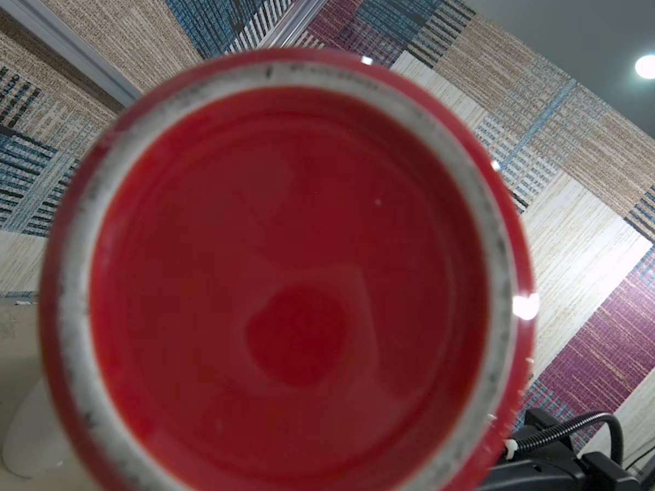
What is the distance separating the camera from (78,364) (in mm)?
53

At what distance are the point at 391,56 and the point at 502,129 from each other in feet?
0.825

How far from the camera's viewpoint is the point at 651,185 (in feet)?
2.314

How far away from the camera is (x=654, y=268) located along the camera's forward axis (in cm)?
69.9

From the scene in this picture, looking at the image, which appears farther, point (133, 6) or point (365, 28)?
point (365, 28)

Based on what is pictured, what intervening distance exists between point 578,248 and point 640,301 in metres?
0.135

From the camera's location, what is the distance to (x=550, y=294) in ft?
2.307

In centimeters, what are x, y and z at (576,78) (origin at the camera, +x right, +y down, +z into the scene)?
(45.2, -28.4, 72.6)

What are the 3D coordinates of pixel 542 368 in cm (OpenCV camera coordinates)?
(38.9, 21.2, 69.7)

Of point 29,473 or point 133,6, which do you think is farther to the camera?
point 133,6

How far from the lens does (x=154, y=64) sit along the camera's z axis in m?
0.559

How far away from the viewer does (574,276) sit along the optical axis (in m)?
0.703

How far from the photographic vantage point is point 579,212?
0.709 m

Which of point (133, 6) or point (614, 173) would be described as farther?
point (614, 173)

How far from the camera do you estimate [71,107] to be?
0.495m

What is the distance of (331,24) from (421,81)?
21.5cm

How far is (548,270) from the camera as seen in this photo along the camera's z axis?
2.316 feet

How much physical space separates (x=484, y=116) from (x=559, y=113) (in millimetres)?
130

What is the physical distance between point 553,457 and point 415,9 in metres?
0.747

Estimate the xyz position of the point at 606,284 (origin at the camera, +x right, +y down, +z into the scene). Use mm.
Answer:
(497, 67, 700)

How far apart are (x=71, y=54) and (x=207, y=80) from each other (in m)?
0.481

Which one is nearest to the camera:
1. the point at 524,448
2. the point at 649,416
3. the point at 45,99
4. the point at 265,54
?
the point at 265,54

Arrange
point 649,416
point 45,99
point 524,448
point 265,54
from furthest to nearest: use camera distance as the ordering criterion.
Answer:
1. point 649,416
2. point 45,99
3. point 524,448
4. point 265,54
